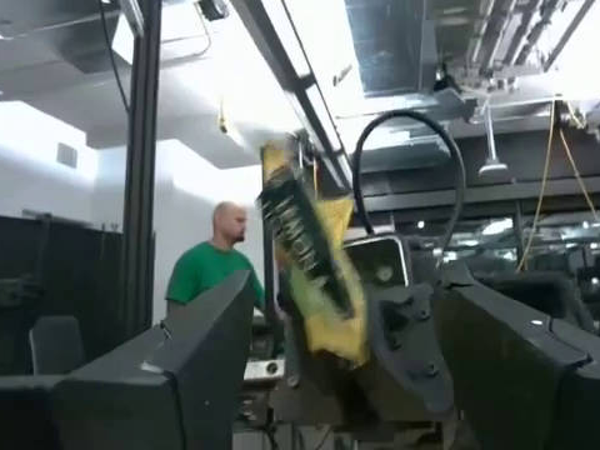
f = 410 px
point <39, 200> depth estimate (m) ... 3.44
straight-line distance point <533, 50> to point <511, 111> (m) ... 1.05
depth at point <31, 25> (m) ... 2.72
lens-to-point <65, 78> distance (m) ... 3.33
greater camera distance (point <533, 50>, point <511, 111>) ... point <511, 111>
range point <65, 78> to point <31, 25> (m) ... 0.63
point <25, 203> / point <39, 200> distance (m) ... 0.12
